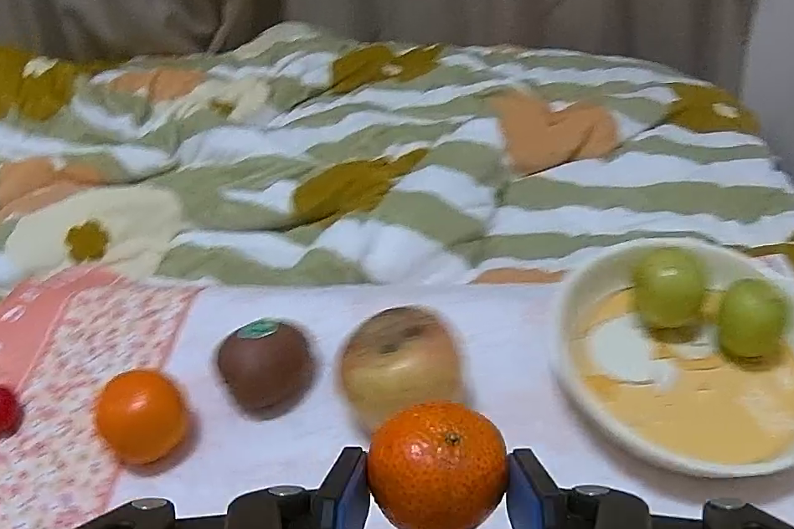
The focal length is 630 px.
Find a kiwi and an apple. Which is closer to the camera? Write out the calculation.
Kiwi: pixel (265, 365), depth ≈ 35.7 cm
Apple: pixel (399, 362), depth ≈ 32.5 cm
Compare the depths: 32.5 < 35.7
Closer: apple
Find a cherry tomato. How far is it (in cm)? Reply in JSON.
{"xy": [1, 410], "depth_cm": 34.5}
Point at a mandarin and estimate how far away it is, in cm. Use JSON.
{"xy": [437, 469], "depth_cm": 12.8}
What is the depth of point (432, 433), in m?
0.13
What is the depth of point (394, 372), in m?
0.32
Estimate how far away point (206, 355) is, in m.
0.41
